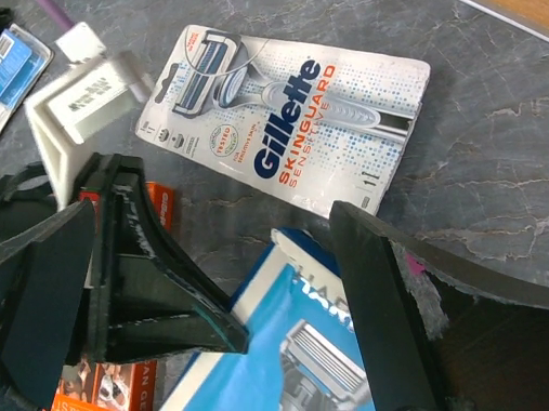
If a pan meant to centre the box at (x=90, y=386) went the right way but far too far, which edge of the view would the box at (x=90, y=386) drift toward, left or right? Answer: right
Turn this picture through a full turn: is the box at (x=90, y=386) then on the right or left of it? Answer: left
